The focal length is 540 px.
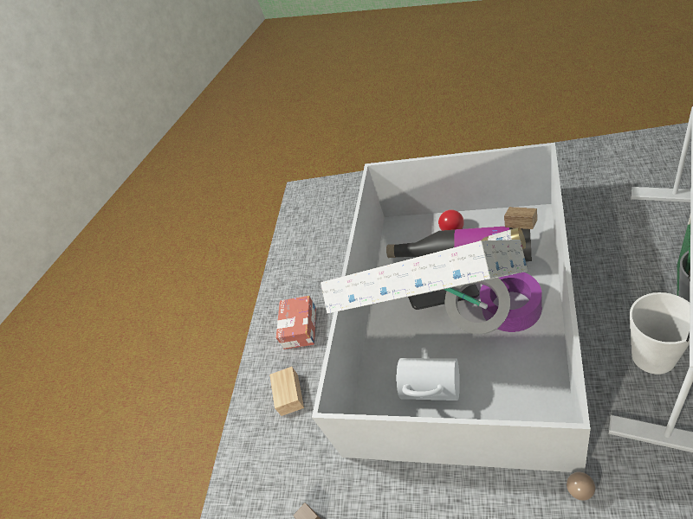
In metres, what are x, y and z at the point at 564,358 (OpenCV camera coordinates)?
(0.391, 0.178, 0.966)

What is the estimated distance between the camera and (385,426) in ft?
2.696

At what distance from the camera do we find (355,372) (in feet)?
3.418

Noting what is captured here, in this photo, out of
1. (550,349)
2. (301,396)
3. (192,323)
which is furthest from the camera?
(192,323)

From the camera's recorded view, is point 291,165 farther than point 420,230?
Yes

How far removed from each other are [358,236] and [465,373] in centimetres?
34.2

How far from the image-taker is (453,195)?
4.050 feet

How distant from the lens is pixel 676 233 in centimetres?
107.2

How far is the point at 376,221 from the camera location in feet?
4.106

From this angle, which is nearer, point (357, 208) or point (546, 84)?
point (357, 208)

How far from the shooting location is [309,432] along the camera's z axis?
101.4 centimetres

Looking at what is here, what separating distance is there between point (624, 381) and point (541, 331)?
0.529 feet

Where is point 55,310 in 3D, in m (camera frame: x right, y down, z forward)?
(-1.404, 0.248, 2.595)

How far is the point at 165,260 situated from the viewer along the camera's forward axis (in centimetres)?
260.6

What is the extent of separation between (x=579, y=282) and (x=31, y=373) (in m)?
2.304

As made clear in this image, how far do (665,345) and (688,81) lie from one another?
2.161 m

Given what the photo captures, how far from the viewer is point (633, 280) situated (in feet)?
3.382

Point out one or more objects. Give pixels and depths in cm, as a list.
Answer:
- ball [450, 221]: 118.8 cm
- block [286, 391]: 104.5 cm
- mug [428, 379]: 93.8 cm
